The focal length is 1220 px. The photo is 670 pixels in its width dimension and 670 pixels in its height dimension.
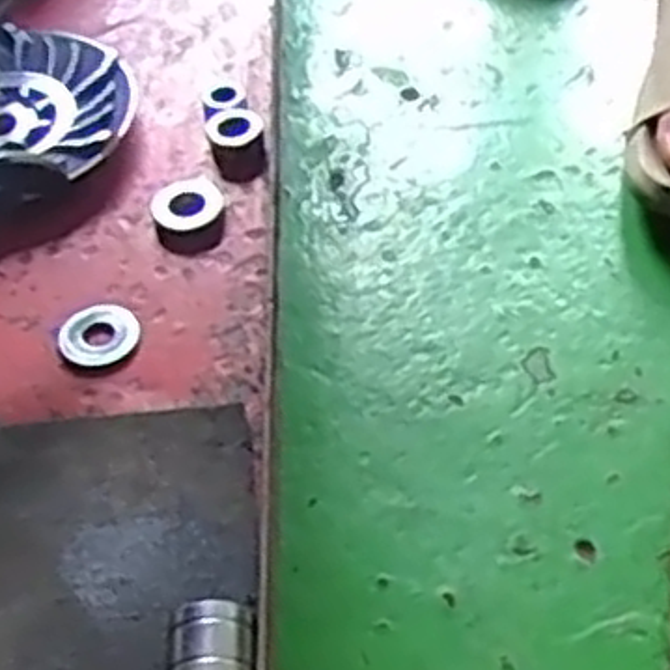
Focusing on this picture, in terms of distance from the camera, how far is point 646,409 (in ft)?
1.913

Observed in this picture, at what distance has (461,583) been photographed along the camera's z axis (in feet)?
1.743

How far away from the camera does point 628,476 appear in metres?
0.560

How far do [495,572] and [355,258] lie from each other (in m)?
0.206

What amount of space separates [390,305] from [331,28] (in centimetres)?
25.4

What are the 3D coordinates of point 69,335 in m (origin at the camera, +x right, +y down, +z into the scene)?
(-0.096, 0.000, 0.443)

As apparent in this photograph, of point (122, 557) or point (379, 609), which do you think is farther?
point (379, 609)

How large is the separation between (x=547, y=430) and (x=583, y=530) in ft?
0.189

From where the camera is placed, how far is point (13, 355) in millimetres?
444

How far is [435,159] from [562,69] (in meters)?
0.111

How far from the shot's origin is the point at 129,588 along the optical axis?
0.366 meters

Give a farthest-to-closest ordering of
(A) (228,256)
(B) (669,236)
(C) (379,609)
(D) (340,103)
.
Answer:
(D) (340,103) → (B) (669,236) → (C) (379,609) → (A) (228,256)

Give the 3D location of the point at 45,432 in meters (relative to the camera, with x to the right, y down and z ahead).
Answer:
(-0.099, 0.033, 0.417)

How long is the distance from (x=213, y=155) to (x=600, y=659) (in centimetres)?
26.3

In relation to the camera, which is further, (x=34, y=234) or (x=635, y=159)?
(x=635, y=159)

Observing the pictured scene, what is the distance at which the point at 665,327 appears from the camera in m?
0.619

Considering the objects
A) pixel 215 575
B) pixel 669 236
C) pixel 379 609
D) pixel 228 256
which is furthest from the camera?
pixel 669 236

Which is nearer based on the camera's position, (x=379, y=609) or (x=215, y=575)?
(x=215, y=575)

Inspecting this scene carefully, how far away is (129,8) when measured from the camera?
0.585 metres

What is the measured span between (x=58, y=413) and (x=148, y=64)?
0.195m

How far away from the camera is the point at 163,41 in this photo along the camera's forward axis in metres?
0.566

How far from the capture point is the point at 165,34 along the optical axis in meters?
0.569

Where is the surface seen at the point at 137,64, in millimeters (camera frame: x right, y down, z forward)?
(-89, -122, 550)
